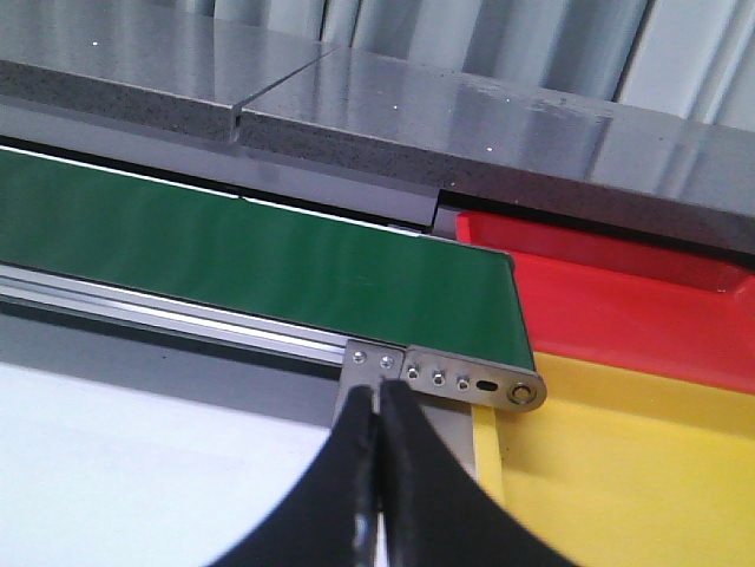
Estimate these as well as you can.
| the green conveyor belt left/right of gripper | Left |
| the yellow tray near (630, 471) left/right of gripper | Right |
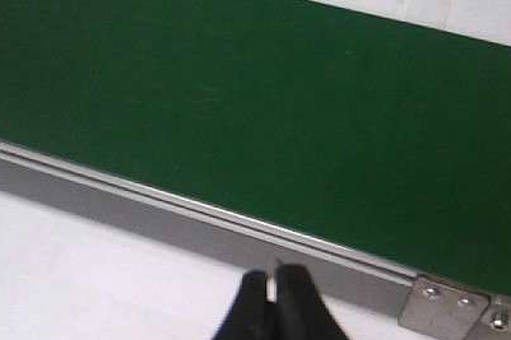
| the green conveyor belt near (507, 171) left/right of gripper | Right |
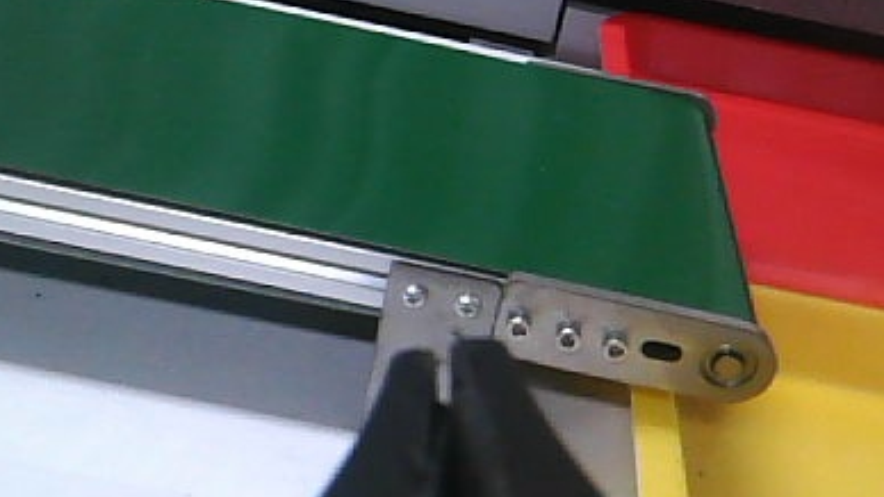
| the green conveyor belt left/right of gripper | Left |
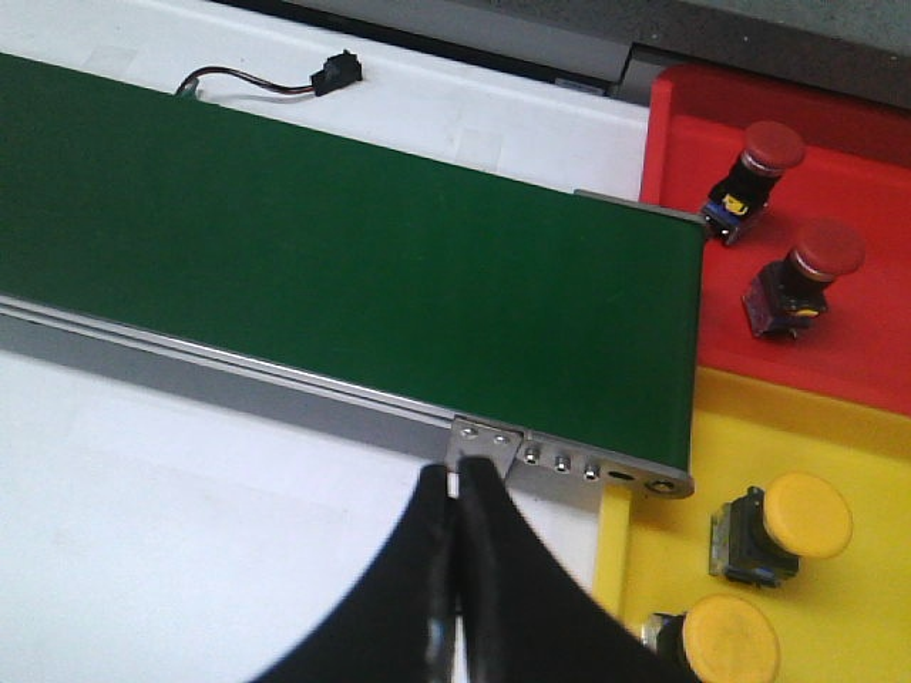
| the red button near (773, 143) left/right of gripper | Right |
